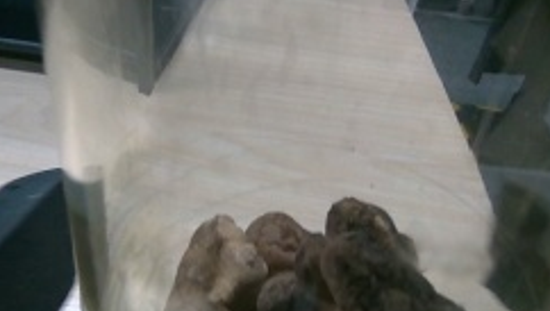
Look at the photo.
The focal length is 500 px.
Measure how far the spot at column 51, row 73 and the spot at column 46, row 135 are from each other.
A. 3.1 centimetres
B. 8.9 centimetres
C. 5.3 centimetres
Answer:
C. 5.3 centimetres
What's the camera depth reading for the spot at column 28, row 35?
A. 27.5 centimetres
B. 18.8 centimetres
C. 40.2 centimetres
Answer:
A. 27.5 centimetres
So which is further, the spot at column 46, row 135 or the spot at column 55, row 214?
A. the spot at column 46, row 135
B. the spot at column 55, row 214
Answer:
A. the spot at column 46, row 135
What distance separates the spot at column 21, row 35 from the camera?
A. 27.4 centimetres
B. 4.0 centimetres
C. 7.6 centimetres
D. 14.4 centimetres
Answer:
A. 27.4 centimetres
